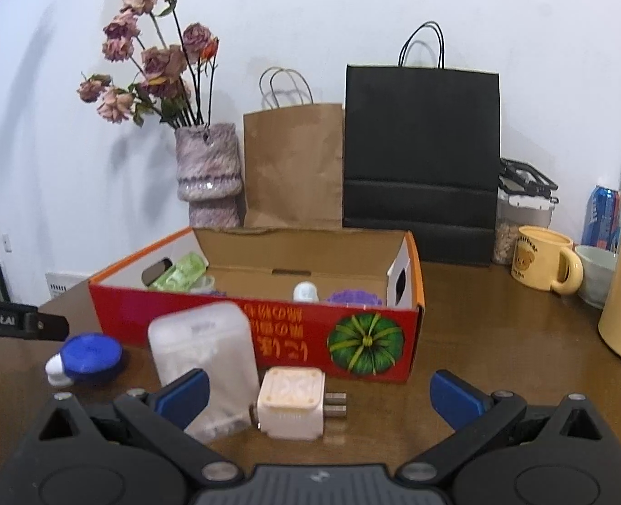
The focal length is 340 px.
- the box at <365, 336> depth (from camera): 0.244 m
- lens-to-brown paper bag at <292, 163> distance: 0.609 m
- the black bag at <422, 163> camera distance: 0.504 m
